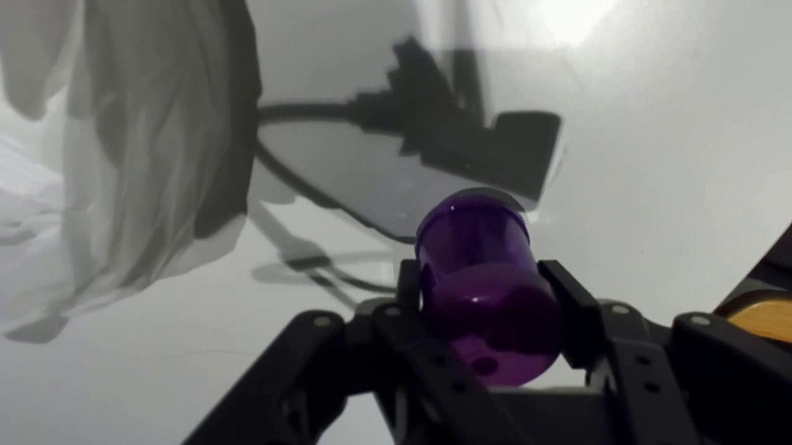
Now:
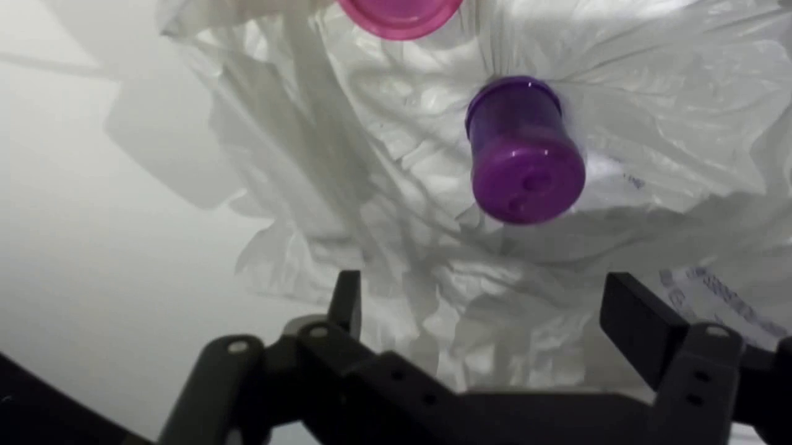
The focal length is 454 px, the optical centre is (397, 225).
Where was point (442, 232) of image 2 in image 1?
out of view
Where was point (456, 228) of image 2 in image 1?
out of view
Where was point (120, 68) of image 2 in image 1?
out of view
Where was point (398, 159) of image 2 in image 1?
out of view
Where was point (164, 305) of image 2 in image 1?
out of view
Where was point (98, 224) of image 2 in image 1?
out of view
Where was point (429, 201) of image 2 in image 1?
out of view
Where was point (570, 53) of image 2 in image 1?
out of view
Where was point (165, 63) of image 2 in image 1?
out of view
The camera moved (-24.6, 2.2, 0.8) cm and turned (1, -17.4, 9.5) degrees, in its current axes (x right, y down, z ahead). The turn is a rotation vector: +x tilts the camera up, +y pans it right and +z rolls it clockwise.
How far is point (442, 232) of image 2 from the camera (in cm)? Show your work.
Match in image 1: out of view, so can't triangulate
Estimated depth ≈ 26.3 cm
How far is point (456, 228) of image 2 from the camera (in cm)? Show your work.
Match in image 1: out of view, so can't triangulate
Estimated depth ≈ 26.2 cm
